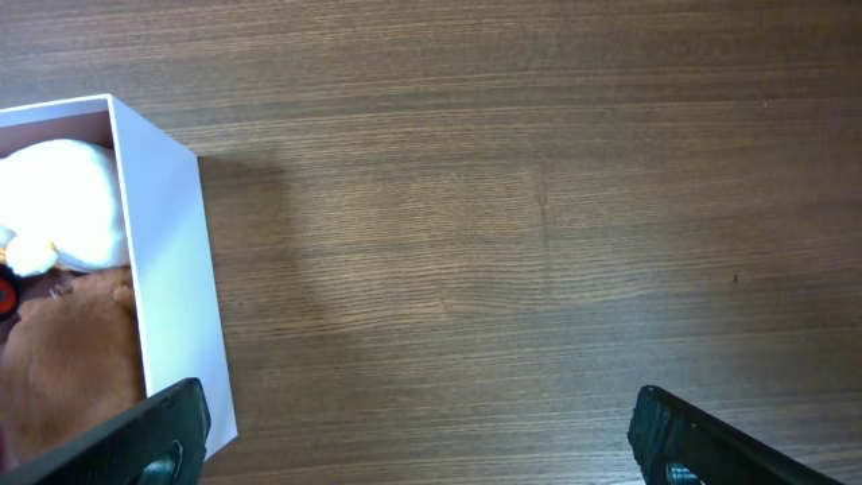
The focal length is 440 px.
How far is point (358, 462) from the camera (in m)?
0.28
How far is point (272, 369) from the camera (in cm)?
28.3
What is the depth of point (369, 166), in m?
0.31
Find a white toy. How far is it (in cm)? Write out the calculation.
Position in the image: (61, 208)
Endpoints: (55, 140), (65, 268)
Size in pixels = sqrt((65 - 55)**2 + (268 - 140)**2) = 128 px
Actual size ~ 6.6 cm
Distance from the camera = focal length * actual size / size in pixels = 440 * 6.6 / 128 = 22.7 cm
